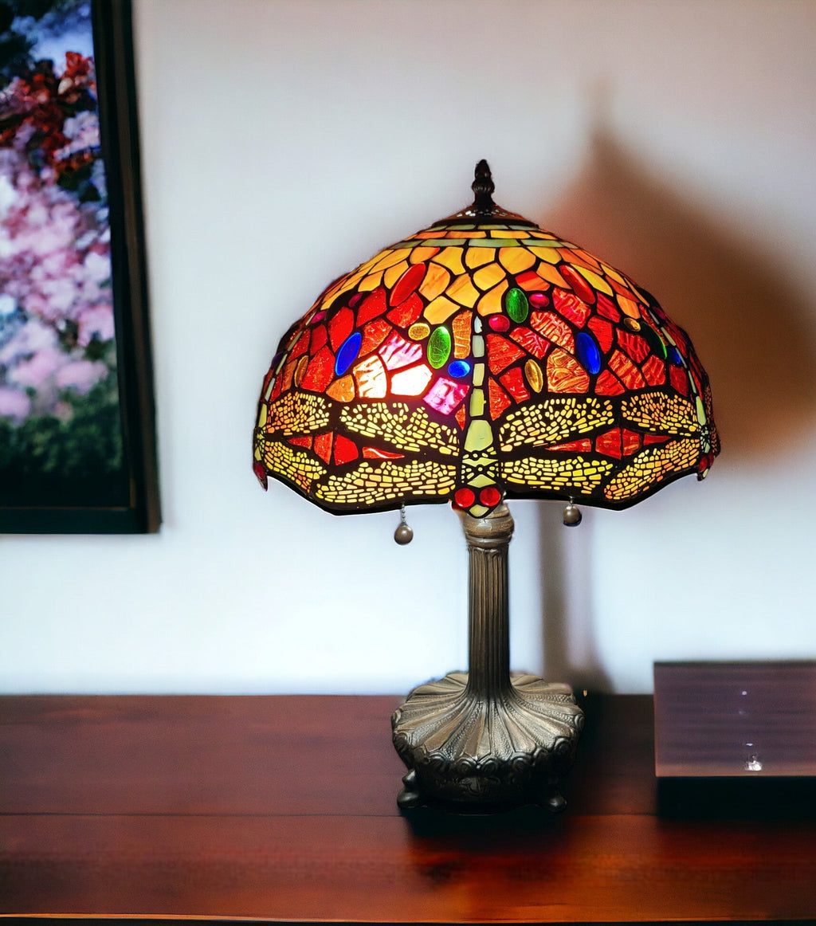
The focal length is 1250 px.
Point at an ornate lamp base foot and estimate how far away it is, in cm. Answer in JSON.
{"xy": [485, 743], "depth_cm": 112.9}
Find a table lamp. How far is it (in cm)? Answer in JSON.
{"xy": [480, 433], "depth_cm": 98.4}
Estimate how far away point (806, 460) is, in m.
1.374
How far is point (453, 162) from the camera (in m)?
1.335
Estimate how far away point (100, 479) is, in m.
1.381
